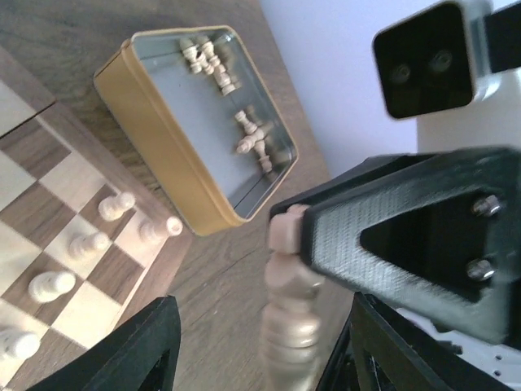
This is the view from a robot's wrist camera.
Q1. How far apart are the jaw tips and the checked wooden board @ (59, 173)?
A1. Around 17.6 centimeters.

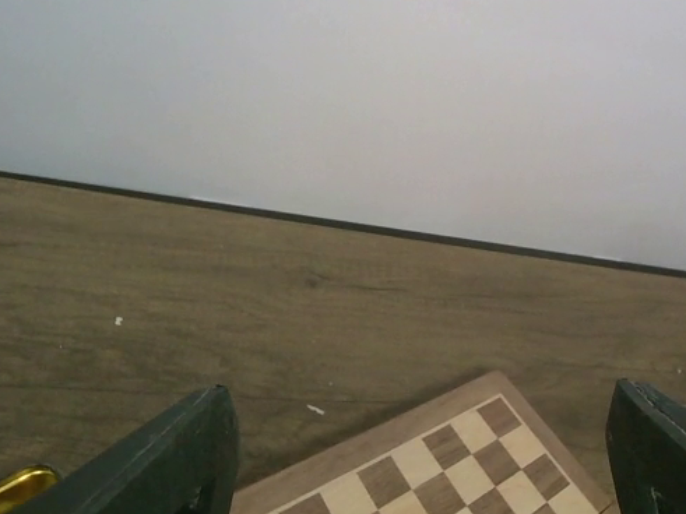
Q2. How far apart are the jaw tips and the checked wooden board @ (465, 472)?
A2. Around 36.7 centimeters.

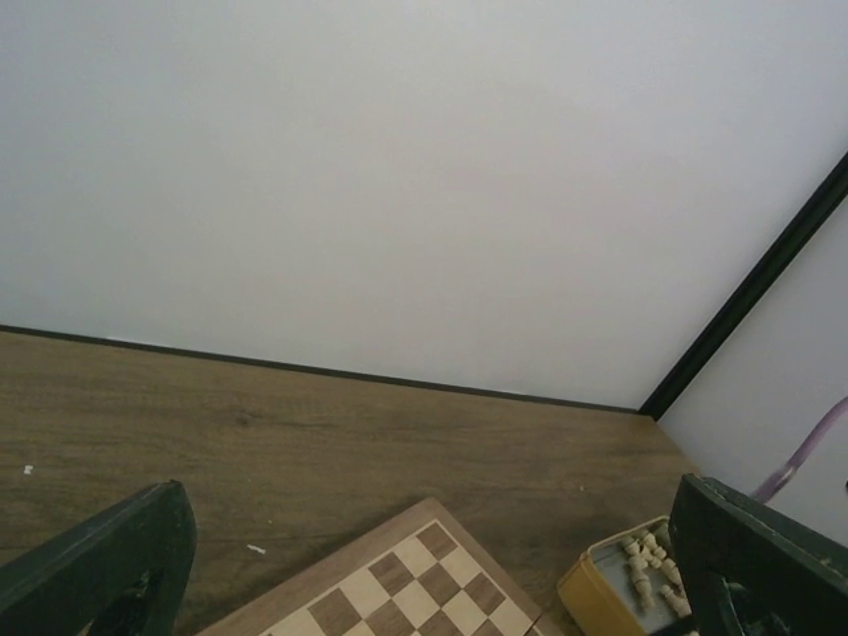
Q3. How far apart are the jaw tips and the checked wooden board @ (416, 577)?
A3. Around 37.9 centimeters.

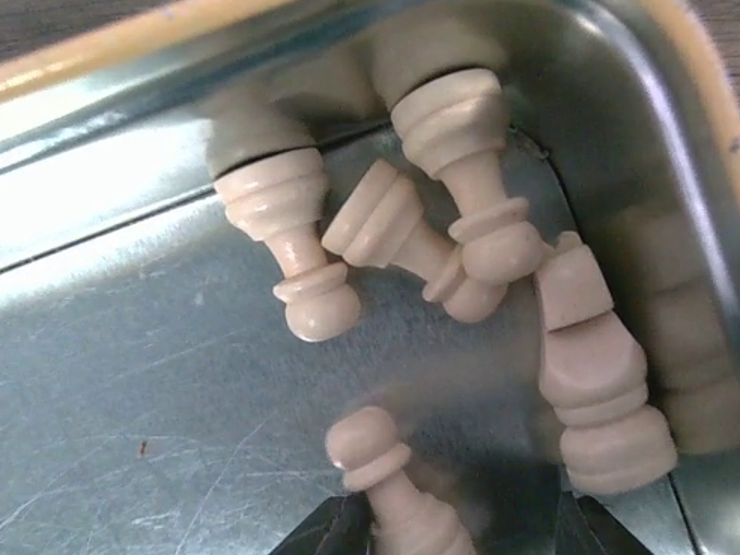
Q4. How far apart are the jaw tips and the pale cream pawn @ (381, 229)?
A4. Around 5.0 centimeters.

